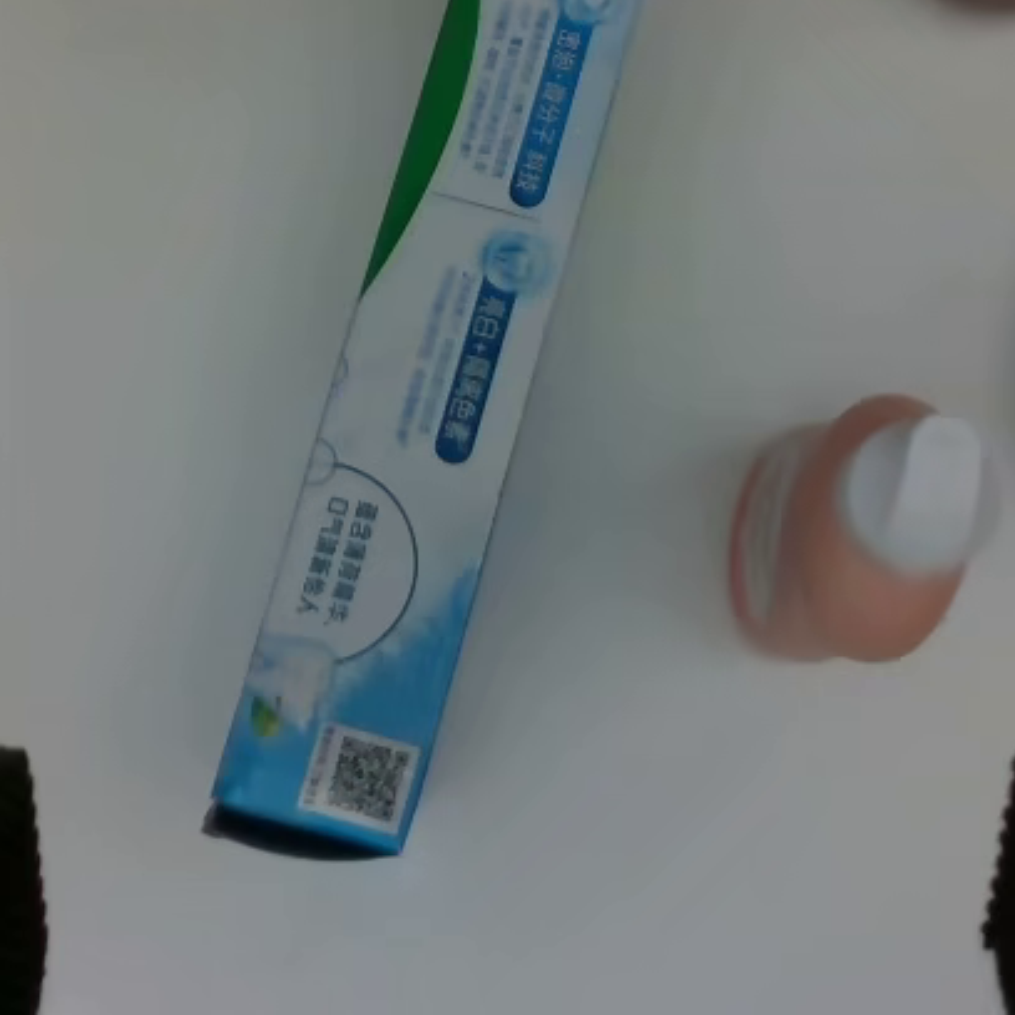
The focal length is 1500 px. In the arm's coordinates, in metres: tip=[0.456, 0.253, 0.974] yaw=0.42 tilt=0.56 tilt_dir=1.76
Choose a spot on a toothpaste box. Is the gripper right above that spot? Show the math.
Toothpaste box: pixel (359, 640)
Going straight down, the gripper lands at: (362, 701)
Offset right in the image ≈ 0.000 m
Offset up in the image ≈ 0.012 m
Image right, in the arm's axes = (cos(yaw), sin(yaw)) = (cos(0.42), sin(0.42)) = (0.913, 0.408)
Image up, in the arm's axes = (-sin(yaw), cos(yaw)) = (-0.408, 0.913)
Move = offset right × image right + offset up × image up = 0.000 × (0.913, 0.408) + 0.012 × (-0.408, 0.913) = (-0.005, 0.011) m
Goal = tip + move = (0.456, 0.253) + (-0.005, 0.011) = (0.451, 0.264) m
Distance to move = √((-0.005)² + 0.011²) = 0.012 m
Lined up (within 0.02 m)? 0.012 < 0.02, so yes
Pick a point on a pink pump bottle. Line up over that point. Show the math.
Pink pump bottle: pixel (864, 516)
Going straight down, the gripper lands at: (362, 701)
Offset right in the image ≈ 0.090 m
Offset up in the image ≈ 0.034 m
Image right, in the arm's axes = (cos(yaw), sin(yaw)) = (cos(0.42), sin(0.42)) = (0.913, 0.408)
Image up, in the arm's axes = (-sin(yaw), cos(yaw)) = (-0.408, 0.913)
Move = offset right × image right + offset up × image up = 0.090 × (0.913, 0.408) + 0.034 × (-0.408, 0.913) = (0.068, 0.068) m
Goal = tip + move = (0.456, 0.253) + (0.068, 0.068) = (0.524, 0.321) m
Distance to move = √(0.068² + 0.068²) = 0.096 m
Lined up before moving (within 0.02 m)? 0.096 ≥ 0.02, so no
